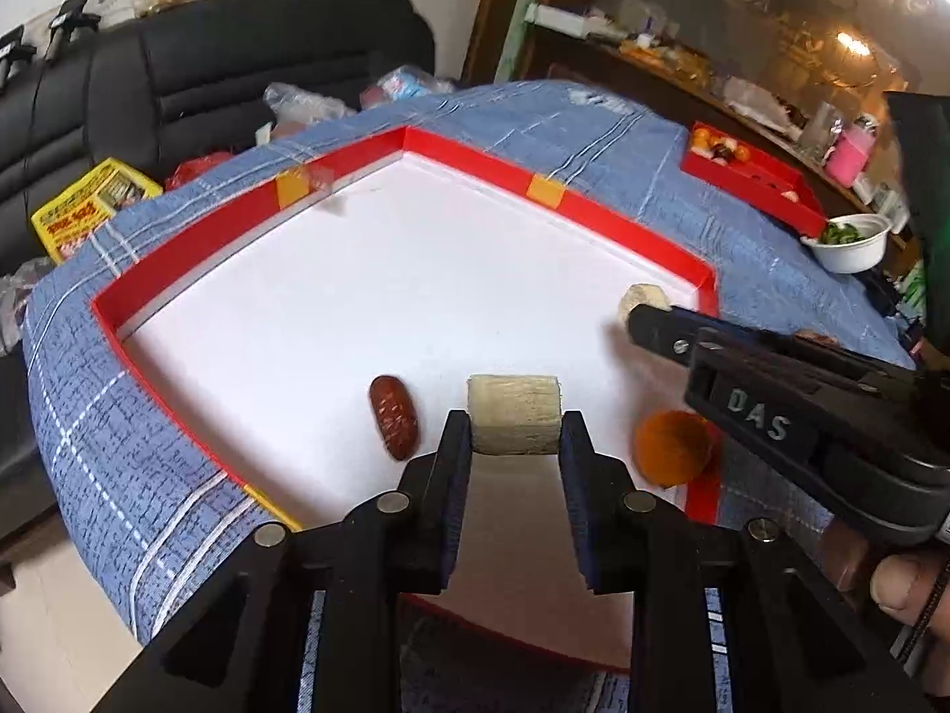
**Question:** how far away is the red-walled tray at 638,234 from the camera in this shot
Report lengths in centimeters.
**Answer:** It's about 28.0 cm away.

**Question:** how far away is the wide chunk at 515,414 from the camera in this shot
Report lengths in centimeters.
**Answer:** It's about 11.4 cm away.

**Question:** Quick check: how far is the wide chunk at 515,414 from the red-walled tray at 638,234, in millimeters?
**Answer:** Best guess: 209 mm.

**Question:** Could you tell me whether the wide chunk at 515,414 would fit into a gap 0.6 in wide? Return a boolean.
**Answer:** false

